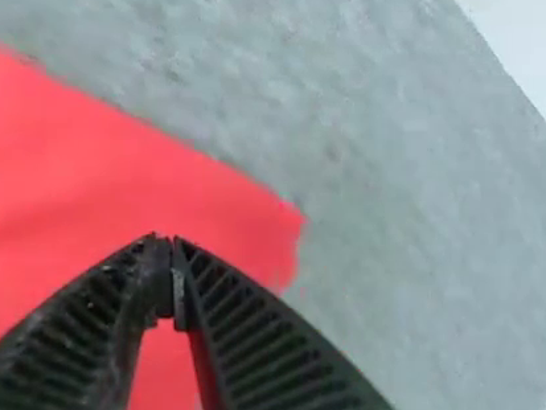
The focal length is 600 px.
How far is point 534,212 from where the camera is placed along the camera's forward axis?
458 millimetres

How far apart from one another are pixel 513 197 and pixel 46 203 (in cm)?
33.0

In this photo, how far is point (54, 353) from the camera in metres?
0.094

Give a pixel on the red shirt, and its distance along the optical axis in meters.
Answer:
(45,222), 0.243 meters

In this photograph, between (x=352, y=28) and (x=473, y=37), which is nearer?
(x=352, y=28)

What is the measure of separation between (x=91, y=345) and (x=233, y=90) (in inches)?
9.07

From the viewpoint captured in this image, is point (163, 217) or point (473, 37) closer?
point (163, 217)

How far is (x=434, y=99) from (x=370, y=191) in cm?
7.6

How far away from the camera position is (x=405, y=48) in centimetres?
37.5

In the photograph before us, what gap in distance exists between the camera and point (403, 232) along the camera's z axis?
0.390 m

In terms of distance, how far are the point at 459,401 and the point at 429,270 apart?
98 millimetres

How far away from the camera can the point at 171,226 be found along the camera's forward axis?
0.896 feet

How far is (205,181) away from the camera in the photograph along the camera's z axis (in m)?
0.279

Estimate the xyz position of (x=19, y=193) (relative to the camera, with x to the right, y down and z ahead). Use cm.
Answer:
(-10.4, -0.4, 23.8)

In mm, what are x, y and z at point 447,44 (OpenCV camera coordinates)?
(111, -103, 394)

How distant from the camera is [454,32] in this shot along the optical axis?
39.6 cm

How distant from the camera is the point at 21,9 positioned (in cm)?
25.0

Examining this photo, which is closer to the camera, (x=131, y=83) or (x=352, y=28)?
(x=131, y=83)
